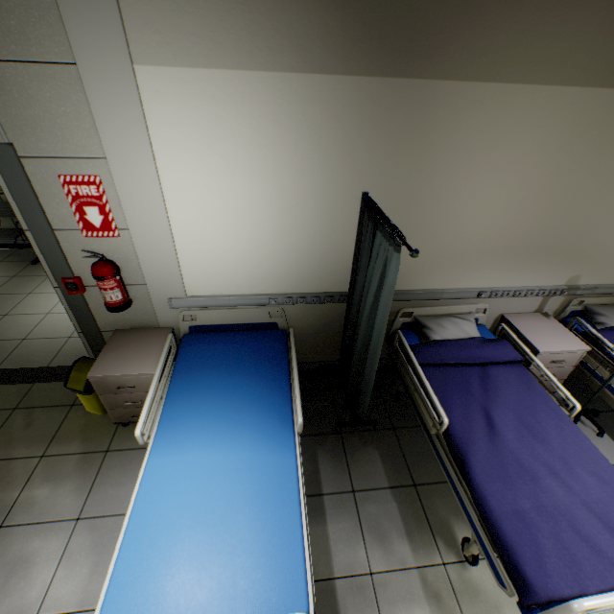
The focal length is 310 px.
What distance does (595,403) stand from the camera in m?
3.17

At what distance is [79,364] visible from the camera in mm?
2668

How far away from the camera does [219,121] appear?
77.5 inches

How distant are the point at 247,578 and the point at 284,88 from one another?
2729 millimetres

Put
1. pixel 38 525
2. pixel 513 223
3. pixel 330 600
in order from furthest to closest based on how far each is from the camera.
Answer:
pixel 513 223 > pixel 38 525 > pixel 330 600

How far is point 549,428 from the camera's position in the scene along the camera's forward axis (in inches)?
86.3

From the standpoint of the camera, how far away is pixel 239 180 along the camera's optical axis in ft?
7.19

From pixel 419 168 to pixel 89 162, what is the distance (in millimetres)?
2285

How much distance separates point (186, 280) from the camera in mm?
2615

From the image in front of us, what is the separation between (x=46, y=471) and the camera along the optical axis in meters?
2.43

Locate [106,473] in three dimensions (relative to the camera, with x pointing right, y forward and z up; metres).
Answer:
(-1.59, 2.44, -1.32)

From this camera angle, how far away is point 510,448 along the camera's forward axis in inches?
81.1

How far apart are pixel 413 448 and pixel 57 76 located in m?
3.62

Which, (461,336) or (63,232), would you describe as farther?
(461,336)

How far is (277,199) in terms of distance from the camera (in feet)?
7.54

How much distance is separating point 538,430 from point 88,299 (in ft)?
12.0

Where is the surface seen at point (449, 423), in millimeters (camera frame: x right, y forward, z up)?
(1020, 2197, -834)

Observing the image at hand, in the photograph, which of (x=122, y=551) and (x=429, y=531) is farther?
(x=429, y=531)

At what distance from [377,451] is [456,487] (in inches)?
29.1

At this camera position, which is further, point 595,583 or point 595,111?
point 595,111

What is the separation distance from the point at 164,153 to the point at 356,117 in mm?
1299

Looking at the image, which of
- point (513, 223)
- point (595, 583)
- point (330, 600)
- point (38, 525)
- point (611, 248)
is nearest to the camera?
point (595, 583)

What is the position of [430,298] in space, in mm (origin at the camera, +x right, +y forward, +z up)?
(1190, 2963, 79)
